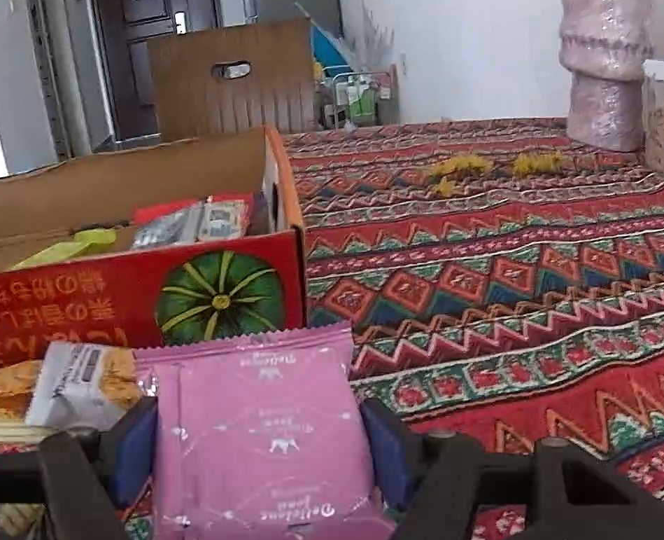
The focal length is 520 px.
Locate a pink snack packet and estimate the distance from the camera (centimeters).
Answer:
(261, 439), 11.8 centimeters

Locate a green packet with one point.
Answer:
(65,250)

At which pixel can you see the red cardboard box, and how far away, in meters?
(93, 302), 0.215 meters

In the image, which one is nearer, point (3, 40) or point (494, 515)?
point (494, 515)

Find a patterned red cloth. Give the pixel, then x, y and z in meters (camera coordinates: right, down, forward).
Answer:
[541, 285], at (0.129, 0.009, 0.302)

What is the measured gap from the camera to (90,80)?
12.344 feet

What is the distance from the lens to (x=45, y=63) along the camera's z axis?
306.2 cm

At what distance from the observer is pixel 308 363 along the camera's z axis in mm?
138

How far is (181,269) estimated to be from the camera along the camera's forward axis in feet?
0.705

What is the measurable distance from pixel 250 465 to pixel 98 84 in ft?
15.338

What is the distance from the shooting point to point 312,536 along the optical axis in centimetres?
10.1

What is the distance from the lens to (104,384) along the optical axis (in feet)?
0.627

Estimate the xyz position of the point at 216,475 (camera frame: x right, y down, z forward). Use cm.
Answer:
(-2.5, 4.7, 11.0)

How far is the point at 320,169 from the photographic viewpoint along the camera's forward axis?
0.544 meters

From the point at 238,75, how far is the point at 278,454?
3.892 ft

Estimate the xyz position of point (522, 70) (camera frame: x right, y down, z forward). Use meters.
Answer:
(0.436, -0.442, 1.052)

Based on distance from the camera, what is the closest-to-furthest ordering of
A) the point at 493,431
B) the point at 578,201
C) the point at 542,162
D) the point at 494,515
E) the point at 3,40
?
1. the point at 494,515
2. the point at 493,431
3. the point at 578,201
4. the point at 542,162
5. the point at 3,40

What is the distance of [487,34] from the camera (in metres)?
1.177

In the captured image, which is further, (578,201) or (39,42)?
(39,42)

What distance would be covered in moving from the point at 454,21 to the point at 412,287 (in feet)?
4.260

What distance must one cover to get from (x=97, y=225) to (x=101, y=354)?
10.03 inches
